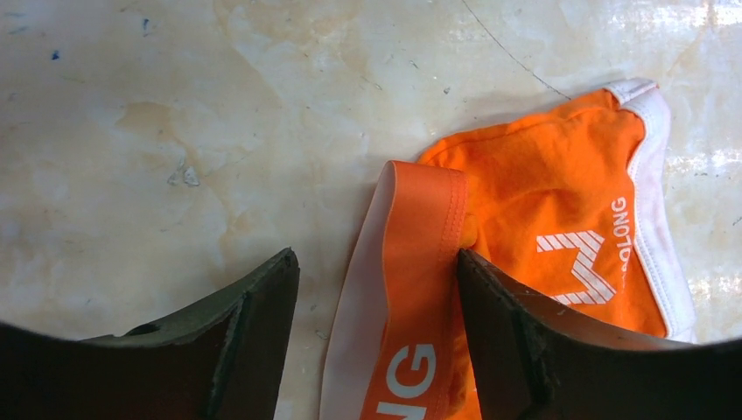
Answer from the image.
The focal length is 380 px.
From the hand's current position, the underwear at pixel x=534, y=190 is to the right.
The along-axis distance from the fingertips to the underwear at pixel x=534, y=190 works out to 2.3 centimetres.
